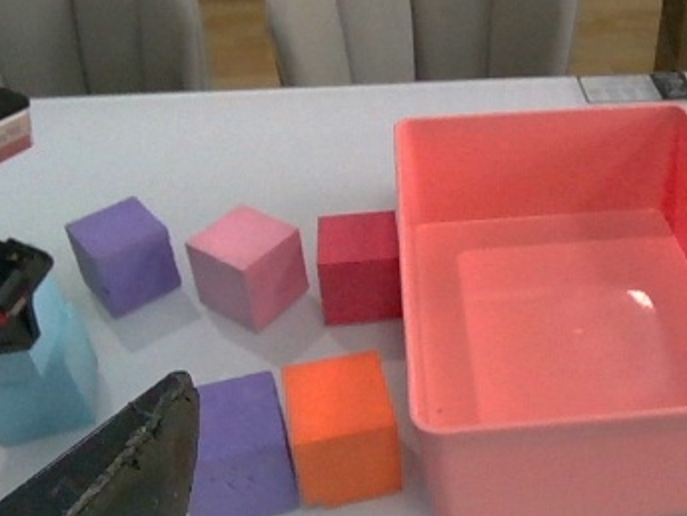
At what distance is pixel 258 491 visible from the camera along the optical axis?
18.18 inches

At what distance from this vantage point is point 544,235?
2.173 feet

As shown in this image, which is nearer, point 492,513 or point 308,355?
point 492,513

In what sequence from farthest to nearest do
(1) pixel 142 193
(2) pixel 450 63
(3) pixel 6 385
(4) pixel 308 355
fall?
(2) pixel 450 63
(1) pixel 142 193
(4) pixel 308 355
(3) pixel 6 385

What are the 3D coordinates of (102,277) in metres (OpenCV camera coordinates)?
(-0.172, 0.013, 0.610)

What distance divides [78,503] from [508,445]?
33.3 centimetres

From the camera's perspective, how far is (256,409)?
45.6 centimetres

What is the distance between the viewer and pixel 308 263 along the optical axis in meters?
0.669

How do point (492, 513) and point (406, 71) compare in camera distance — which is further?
point (406, 71)

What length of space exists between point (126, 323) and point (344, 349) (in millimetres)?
171

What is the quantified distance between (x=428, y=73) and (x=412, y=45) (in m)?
0.052

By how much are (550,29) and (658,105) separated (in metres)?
0.535

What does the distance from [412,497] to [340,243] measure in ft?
0.613

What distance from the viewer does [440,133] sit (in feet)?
2.076

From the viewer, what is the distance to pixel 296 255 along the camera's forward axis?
609mm

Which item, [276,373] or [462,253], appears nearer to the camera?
[276,373]

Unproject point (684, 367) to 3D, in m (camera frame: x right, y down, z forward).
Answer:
(0.236, 0.076, 0.529)

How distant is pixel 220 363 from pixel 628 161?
0.363 meters

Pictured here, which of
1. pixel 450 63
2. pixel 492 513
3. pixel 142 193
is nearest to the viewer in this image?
pixel 492 513

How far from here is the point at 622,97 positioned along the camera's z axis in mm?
864

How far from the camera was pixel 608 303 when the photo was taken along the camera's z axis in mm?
590

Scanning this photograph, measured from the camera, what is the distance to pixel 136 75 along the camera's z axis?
1247mm

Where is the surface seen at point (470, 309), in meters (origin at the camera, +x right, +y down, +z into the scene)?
(0.097, 0.038, 0.601)
